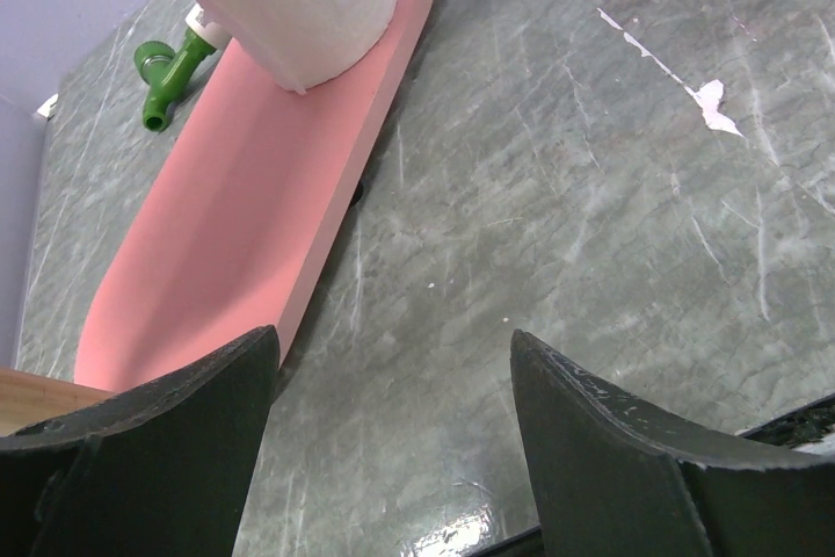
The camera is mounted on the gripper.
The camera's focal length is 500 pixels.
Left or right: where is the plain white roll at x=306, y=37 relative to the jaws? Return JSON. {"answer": "left"}
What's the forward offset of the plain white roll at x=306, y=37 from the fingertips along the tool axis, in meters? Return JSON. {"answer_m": 0.202}
